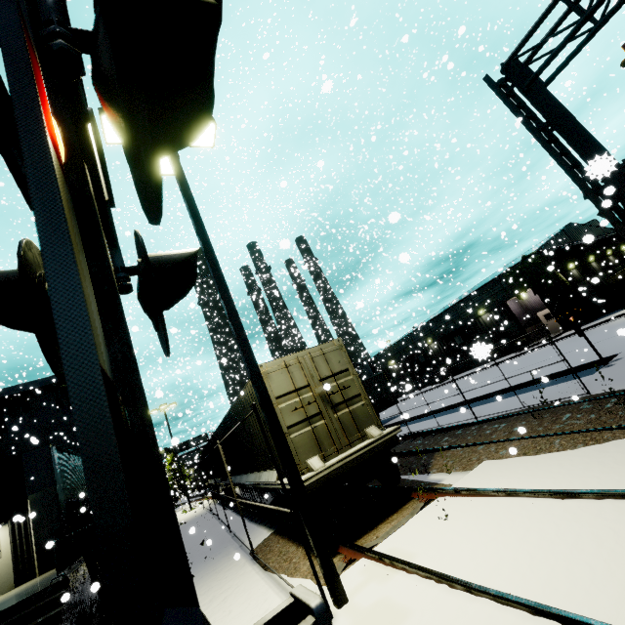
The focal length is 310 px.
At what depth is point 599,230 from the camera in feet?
128

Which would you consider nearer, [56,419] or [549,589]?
[549,589]

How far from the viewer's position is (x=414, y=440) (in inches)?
509

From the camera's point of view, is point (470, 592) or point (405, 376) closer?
point (470, 592)

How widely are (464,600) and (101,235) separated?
4.83 meters

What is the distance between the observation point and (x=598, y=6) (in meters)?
6.88

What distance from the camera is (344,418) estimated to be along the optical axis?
305 inches

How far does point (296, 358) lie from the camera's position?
8.03m

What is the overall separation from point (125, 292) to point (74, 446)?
114ft

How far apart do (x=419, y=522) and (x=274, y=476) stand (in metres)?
3.73

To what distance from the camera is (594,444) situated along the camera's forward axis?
559 centimetres

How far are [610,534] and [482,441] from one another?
503cm

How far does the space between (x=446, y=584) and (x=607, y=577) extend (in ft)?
5.40

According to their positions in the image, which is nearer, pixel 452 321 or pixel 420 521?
pixel 420 521

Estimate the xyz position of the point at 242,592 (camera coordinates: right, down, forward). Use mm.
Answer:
(-1491, 5973, 6672)

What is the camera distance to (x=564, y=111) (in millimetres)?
7980

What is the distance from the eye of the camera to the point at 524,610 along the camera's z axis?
297 centimetres

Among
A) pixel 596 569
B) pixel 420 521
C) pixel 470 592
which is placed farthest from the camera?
pixel 420 521

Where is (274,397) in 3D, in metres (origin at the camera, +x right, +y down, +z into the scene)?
(-0.89, 2.02, 7.38)

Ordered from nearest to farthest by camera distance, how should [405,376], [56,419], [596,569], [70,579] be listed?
[596,569] → [70,579] → [56,419] → [405,376]

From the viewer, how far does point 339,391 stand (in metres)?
8.05

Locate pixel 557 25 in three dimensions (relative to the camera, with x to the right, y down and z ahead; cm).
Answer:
(632, -741, 808)

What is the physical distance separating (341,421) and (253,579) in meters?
3.99
